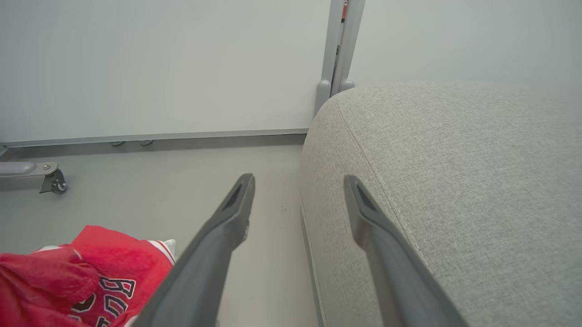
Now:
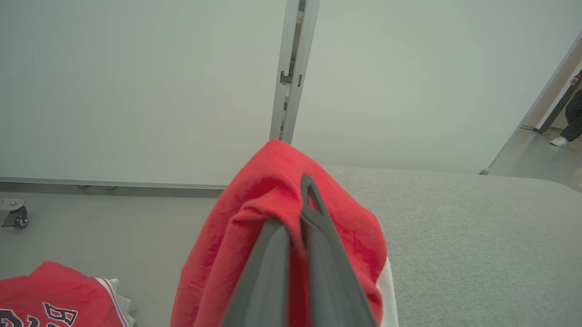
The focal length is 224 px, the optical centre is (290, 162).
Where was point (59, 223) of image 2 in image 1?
[99, 184]
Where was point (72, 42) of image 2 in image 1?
out of view
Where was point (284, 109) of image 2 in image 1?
[342, 22]
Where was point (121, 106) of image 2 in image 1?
[141, 37]
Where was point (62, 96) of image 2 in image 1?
[69, 31]
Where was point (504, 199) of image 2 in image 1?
out of view
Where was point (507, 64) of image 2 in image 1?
out of view
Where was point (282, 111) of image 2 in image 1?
[339, 25]
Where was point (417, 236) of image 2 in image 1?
out of view
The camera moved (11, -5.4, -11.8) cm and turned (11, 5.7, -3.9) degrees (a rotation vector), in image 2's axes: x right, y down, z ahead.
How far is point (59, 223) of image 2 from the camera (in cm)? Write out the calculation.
Same point in image 1: (99, 184)
Lens distortion: too large to triangulate
Depth by eye ≈ 66.4 cm
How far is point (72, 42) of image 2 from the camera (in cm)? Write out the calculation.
Same point in image 1: out of view, so can't triangulate
Depth by eye ≈ 52.5 cm
